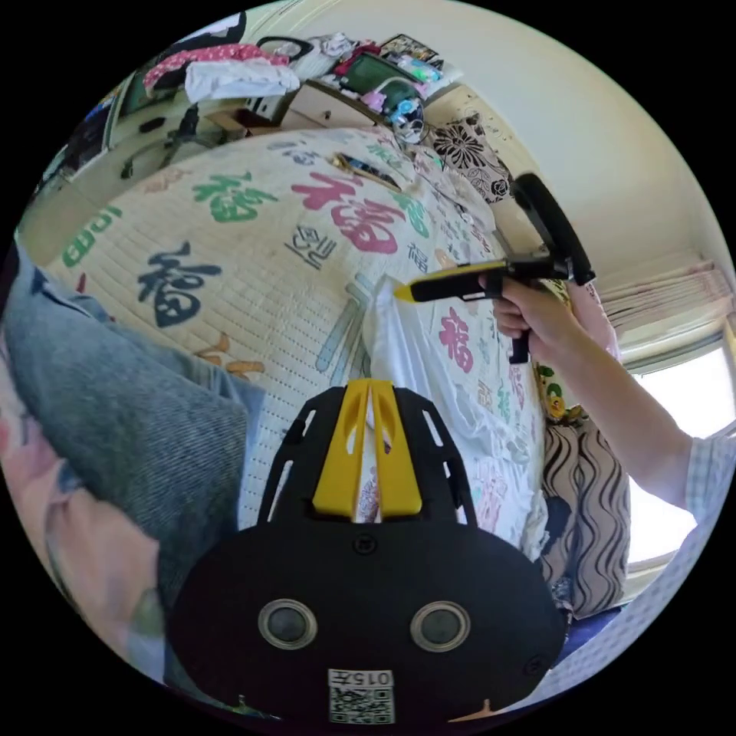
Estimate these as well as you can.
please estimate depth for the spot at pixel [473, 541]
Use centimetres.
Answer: 4.5 cm
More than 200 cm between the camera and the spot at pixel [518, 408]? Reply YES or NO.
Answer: NO
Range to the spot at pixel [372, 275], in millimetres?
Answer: 363 mm
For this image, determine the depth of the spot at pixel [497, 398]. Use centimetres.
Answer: 63.2 cm
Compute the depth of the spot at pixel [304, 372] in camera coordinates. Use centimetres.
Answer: 25.0 cm
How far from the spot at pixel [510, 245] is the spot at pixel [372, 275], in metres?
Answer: 2.107 m
